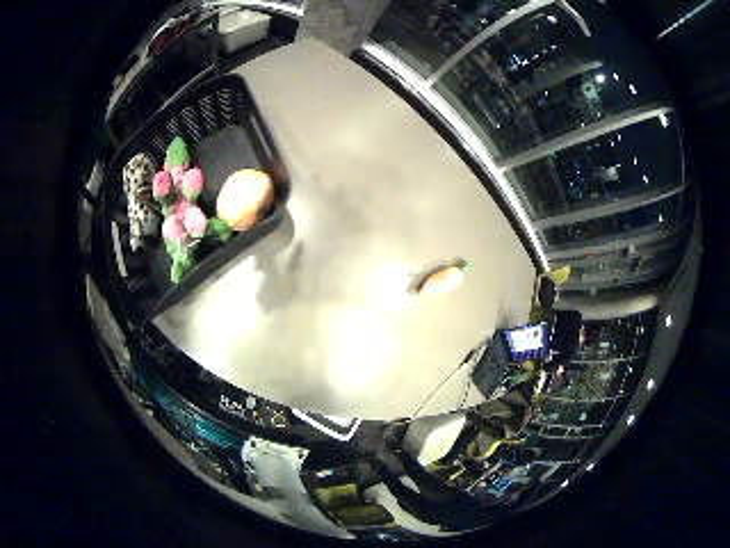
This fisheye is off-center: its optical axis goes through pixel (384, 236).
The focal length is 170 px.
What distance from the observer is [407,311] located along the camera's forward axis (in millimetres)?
410

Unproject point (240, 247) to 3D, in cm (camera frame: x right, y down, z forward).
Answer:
(-23.0, 3.0, 21.6)

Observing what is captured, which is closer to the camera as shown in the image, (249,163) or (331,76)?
(249,163)

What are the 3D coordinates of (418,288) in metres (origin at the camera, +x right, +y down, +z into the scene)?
(0.087, 0.162, 0.440)

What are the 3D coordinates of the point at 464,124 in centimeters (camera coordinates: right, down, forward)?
(82.6, -110.2, 153.5)

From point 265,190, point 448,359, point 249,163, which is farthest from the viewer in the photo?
point 448,359

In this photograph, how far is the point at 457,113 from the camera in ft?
5.044

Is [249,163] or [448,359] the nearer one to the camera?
[249,163]

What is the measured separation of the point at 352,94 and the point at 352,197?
343 millimetres

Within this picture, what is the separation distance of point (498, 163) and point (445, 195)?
1.805 metres

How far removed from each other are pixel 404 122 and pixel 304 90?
0.331 metres

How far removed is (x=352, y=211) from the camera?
1.257ft

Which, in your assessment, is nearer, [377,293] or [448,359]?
[377,293]

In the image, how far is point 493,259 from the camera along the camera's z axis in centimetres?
66.2

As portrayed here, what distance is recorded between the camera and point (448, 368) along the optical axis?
0.448m

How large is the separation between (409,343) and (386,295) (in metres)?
0.157

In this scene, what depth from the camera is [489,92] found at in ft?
5.963

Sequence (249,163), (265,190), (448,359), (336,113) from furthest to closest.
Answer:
(448,359) → (336,113) → (249,163) → (265,190)

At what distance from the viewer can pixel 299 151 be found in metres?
0.339

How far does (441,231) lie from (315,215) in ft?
1.198

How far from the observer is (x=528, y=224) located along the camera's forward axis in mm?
2015

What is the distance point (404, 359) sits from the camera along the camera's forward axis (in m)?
0.380

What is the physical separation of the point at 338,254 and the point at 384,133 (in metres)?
0.367
